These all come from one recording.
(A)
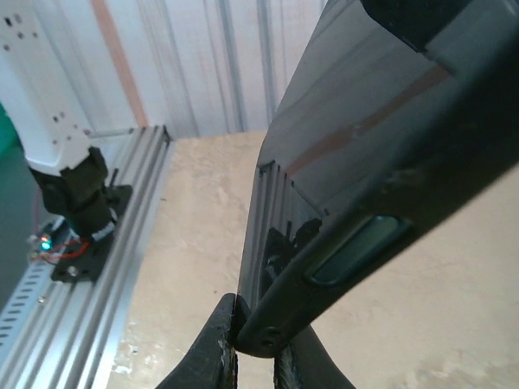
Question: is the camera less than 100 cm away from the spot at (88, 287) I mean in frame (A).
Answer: Yes.

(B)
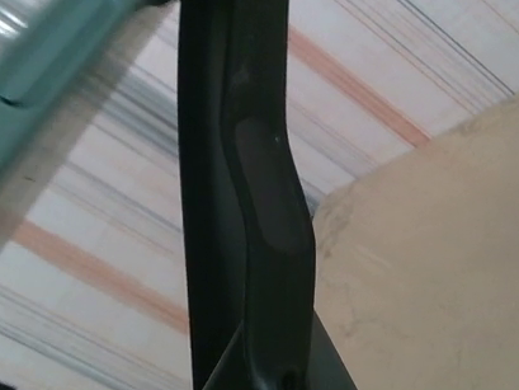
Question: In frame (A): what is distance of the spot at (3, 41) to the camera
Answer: I'd estimate 31.6 cm.

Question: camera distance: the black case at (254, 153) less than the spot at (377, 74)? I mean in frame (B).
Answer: Yes.

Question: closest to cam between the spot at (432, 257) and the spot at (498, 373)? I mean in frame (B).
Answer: It looks like the spot at (498, 373) is nearer.

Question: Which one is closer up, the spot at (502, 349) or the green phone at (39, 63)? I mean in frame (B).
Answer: The green phone at (39, 63) is closest.

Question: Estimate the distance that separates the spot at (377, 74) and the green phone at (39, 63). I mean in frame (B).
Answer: The distance is about 55.8 cm.

